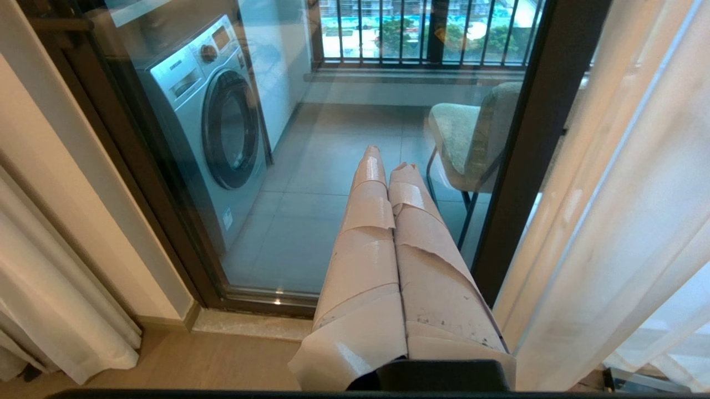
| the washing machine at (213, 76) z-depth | 0.76 metres. |
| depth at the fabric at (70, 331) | 1.02 metres. |
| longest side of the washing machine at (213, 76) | 0.46 metres. |
